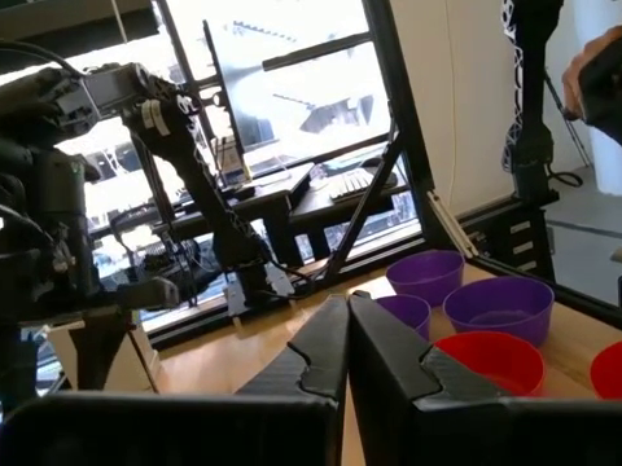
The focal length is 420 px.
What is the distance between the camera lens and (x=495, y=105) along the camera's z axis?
270.3cm

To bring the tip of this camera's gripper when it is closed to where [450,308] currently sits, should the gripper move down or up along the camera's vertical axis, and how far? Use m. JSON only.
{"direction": "down", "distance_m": 0.074}

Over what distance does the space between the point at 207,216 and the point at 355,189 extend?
2.075 feet

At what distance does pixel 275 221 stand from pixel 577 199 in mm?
3135

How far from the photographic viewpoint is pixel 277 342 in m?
0.651

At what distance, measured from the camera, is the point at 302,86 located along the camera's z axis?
3.133m

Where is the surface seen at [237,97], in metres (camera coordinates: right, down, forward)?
(-0.246, -0.453, 1.407)

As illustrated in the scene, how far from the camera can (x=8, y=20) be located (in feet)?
7.713

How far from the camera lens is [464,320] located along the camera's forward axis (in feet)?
1.722

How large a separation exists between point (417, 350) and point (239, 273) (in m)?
0.711

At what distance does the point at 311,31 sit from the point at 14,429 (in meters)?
3.365

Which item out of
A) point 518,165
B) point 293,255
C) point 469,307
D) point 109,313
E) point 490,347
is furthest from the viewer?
point 293,255

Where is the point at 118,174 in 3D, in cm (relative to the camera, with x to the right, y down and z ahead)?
(-137.3, -41.9, 297.3)

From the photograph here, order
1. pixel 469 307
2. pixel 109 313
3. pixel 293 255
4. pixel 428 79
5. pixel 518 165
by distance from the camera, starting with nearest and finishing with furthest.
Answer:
pixel 109 313 → pixel 469 307 → pixel 518 165 → pixel 293 255 → pixel 428 79

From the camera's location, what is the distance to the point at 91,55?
2.590 m

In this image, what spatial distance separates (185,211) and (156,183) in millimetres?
134

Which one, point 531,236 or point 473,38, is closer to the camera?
point 531,236

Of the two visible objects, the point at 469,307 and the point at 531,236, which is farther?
the point at 531,236

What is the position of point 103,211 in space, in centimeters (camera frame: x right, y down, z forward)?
(-150.0, -15.3, 300.2)

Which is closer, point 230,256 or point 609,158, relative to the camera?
point 230,256

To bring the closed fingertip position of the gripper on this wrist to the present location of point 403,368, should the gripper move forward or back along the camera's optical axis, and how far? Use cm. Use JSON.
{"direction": "back", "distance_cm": 4.4}

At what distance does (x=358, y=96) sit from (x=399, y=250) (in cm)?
263.9

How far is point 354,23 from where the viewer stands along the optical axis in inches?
121.96

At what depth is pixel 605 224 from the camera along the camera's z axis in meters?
2.783

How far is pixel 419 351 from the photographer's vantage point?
0.071m

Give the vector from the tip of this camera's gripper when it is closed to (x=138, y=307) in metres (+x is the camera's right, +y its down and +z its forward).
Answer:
(-0.155, 0.042, 0.240)

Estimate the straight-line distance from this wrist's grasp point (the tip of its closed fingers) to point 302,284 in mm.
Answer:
689
